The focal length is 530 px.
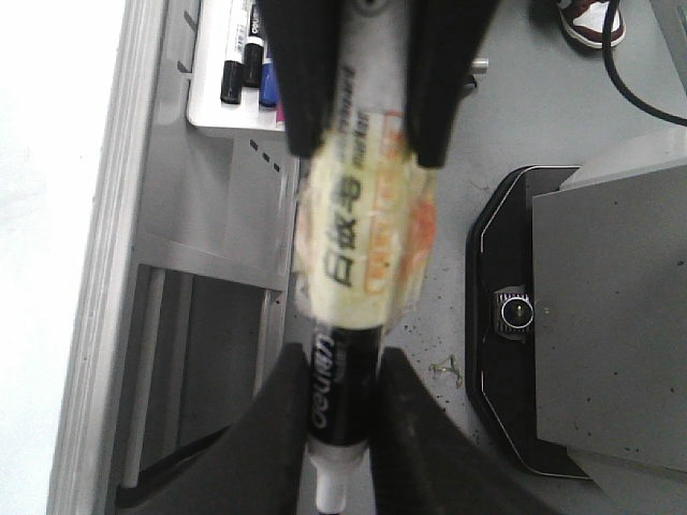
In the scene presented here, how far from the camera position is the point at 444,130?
8.3 cm

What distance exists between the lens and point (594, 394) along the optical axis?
2.075ft

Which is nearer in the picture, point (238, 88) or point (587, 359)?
point (238, 88)

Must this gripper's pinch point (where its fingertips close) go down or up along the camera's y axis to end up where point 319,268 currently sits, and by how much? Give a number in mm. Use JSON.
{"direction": "up", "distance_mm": 27}

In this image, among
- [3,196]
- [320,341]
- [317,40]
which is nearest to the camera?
[317,40]

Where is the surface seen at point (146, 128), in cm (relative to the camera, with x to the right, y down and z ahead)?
(-9.5, -5.2, 25.5)

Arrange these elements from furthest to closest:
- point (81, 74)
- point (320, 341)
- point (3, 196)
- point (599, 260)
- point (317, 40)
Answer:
point (599, 260), point (81, 74), point (3, 196), point (320, 341), point (317, 40)

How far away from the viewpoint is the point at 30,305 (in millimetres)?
221

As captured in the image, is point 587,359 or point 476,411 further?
point 476,411

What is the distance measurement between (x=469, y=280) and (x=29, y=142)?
2.724 ft

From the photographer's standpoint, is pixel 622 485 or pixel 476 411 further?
pixel 476 411

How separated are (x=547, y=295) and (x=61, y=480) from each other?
0.680 meters

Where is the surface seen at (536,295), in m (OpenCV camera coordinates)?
(0.290, 0.090, 0.803)

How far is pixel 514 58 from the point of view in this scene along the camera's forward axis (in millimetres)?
1087

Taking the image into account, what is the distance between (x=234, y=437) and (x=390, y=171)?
0.048 meters

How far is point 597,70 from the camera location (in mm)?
1062

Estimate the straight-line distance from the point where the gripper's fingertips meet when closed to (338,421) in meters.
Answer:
0.010

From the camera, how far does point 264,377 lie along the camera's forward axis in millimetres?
620

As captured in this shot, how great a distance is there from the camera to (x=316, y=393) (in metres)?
0.106

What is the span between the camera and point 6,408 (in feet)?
0.701

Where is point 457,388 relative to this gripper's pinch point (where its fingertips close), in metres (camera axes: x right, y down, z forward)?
(0.212, 0.252, 0.875)

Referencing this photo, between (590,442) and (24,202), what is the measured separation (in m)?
0.646

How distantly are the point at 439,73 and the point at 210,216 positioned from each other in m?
0.384

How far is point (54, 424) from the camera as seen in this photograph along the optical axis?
0.225 metres

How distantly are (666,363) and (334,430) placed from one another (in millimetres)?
518

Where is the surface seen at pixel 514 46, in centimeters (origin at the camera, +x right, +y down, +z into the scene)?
(34.9, -38.8, 109.1)

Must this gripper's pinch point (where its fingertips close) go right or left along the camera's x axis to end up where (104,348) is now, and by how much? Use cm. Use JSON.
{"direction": "left", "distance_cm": 10.6}
